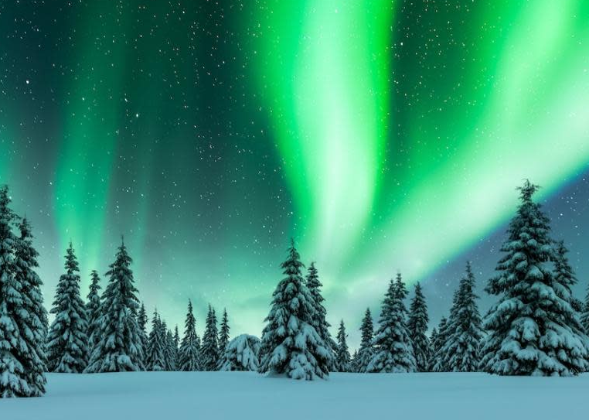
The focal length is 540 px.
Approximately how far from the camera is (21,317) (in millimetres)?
23881

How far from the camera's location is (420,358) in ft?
222

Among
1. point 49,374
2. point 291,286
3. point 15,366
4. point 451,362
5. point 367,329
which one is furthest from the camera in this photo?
point 367,329

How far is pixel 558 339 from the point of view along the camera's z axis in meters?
29.1

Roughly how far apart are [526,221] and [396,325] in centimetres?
2942

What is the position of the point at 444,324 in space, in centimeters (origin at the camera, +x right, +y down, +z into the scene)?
(2046, 1561, 7479)

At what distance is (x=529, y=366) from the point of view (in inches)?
1161

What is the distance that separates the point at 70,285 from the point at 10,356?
3429cm

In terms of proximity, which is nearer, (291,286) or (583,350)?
(583,350)

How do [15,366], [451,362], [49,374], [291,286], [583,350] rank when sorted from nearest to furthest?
1. [15,366]
2. [583,350]
3. [291,286]
4. [49,374]
5. [451,362]

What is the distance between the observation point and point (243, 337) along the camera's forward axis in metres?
64.1

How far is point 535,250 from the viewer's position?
104 ft

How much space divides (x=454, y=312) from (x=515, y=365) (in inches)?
1322

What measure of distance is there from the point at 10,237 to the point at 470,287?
4970 centimetres

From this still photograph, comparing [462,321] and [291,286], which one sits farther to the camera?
[462,321]

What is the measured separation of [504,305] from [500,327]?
5.72 feet

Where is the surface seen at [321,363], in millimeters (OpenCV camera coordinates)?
(1782, 9960, 35533)

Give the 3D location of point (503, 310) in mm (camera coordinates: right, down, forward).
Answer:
(11743, 5631, 30699)

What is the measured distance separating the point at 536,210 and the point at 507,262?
12.1 feet

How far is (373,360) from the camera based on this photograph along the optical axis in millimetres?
58761

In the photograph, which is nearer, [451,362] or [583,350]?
[583,350]

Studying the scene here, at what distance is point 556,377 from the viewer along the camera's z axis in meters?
27.4

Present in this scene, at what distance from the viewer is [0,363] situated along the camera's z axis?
73.3ft
